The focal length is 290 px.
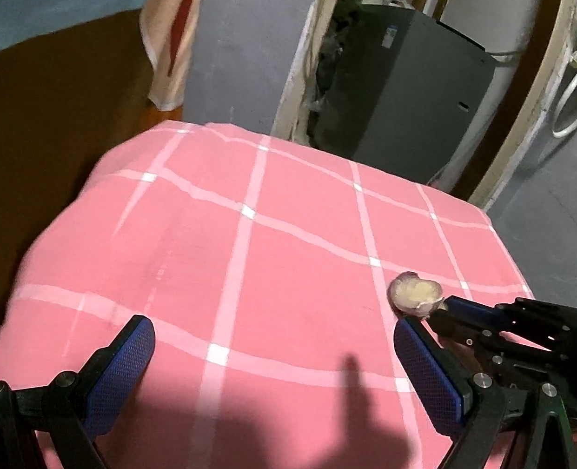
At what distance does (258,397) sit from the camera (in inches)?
4.43

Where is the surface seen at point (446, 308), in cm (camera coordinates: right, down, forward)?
(11.9, 5.5, 18.6)

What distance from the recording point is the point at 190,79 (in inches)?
19.67

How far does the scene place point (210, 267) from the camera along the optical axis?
0.149m

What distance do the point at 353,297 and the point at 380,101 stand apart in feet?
3.085

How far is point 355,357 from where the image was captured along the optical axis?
0.145 m

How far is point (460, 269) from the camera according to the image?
0.831 feet

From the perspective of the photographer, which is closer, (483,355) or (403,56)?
(483,355)

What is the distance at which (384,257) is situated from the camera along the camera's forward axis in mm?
227

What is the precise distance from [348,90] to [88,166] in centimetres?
119.1

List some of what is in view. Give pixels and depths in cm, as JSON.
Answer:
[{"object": "grey appliance", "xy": [400, 81], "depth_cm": 85.5}, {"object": "onion peel", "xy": [415, 294], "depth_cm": 18.4}]

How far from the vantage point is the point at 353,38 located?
1.078m

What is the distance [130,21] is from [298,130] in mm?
1409

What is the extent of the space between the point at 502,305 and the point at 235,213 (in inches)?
8.47

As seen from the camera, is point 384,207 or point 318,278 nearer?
point 318,278

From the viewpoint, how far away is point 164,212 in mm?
156

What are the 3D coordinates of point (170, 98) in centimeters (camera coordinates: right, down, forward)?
(-17.4, -20.6, 36.8)

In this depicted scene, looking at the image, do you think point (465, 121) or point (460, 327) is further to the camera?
point (465, 121)
